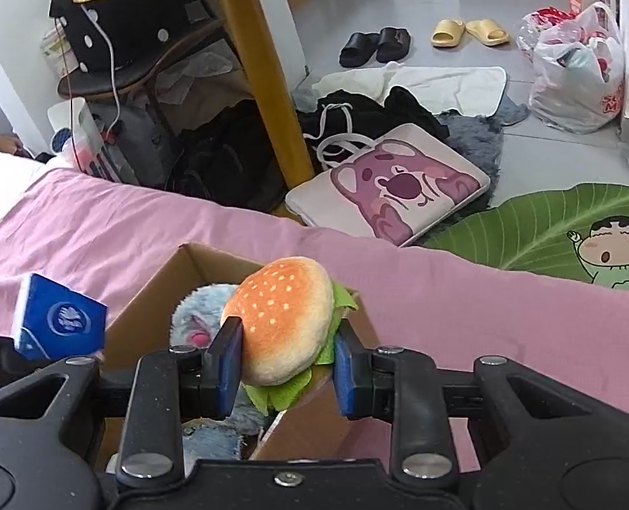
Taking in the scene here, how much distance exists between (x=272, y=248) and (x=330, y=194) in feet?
2.015

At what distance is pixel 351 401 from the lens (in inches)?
3.95

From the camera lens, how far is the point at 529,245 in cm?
93.7

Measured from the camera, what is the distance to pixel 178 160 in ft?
4.139

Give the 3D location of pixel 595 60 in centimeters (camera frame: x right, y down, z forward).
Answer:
(69.9, -45.9, 94.9)

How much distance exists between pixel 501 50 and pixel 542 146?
592mm

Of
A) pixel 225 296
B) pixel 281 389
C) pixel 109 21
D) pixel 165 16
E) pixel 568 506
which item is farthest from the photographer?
pixel 165 16

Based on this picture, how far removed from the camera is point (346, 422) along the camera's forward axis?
288 mm

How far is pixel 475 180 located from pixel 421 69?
27.66 inches

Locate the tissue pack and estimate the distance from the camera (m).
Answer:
[60,320], 0.210 m

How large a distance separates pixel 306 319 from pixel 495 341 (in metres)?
0.240

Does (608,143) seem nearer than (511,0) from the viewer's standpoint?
Yes

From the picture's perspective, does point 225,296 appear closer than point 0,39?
Yes

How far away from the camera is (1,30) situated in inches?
42.92

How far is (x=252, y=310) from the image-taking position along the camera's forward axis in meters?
0.138

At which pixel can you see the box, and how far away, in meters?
(204,262), 0.354 meters

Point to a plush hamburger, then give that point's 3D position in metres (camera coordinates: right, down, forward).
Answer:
(283,326), at (-0.008, 0.020, 0.130)

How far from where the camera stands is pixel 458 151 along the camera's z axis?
1190mm

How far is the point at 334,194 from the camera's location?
103.4cm

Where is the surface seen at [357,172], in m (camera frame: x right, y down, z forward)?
(0.099, -0.186, 1.063)
